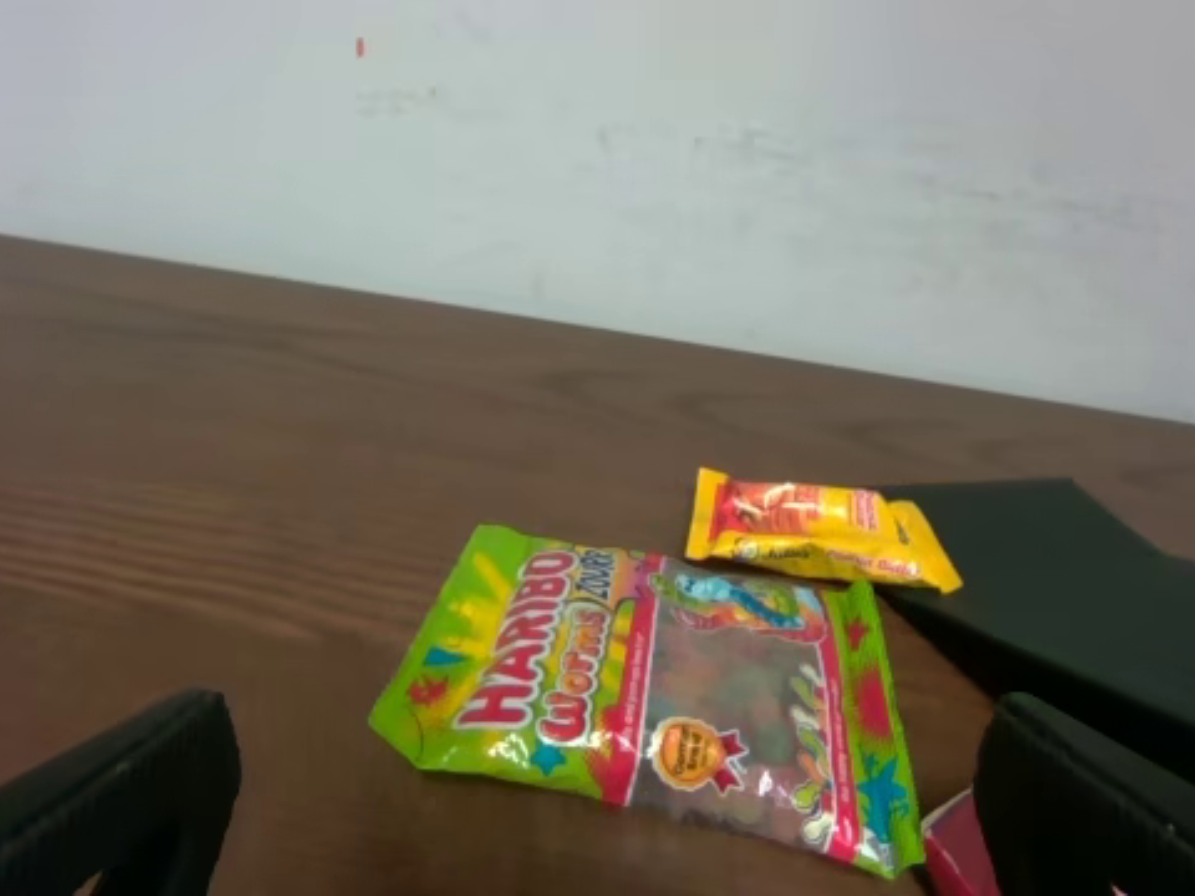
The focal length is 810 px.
Prompt: Report the longest visible dimension of the small orange-yellow packet. Measure in centimeters. Use a full sentence.
Response: The longest side of the small orange-yellow packet is approximately 12.0 cm.

